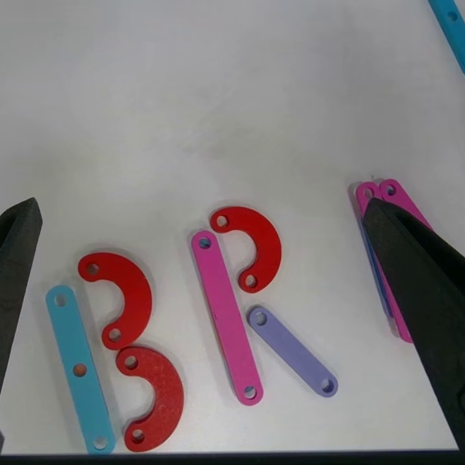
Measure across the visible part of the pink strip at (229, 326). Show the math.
Actual span ≈ 13.2 cm
Endpoints: (201, 231), (253, 404)
Apparent span = √((253 - 201)² + (404 - 231)²) = 181 px
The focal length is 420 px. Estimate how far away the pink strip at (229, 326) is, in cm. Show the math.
Depth = focal length × actual span / apparent span = 420 × 13.2 / 181 = 30.6 cm
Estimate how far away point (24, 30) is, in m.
0.34
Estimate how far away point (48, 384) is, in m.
0.29
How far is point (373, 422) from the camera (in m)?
0.32
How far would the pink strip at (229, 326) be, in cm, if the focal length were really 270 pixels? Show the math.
Depth = focal length × actual span / apparent span = 270 × 13.2 / 181 = 19.7 cm
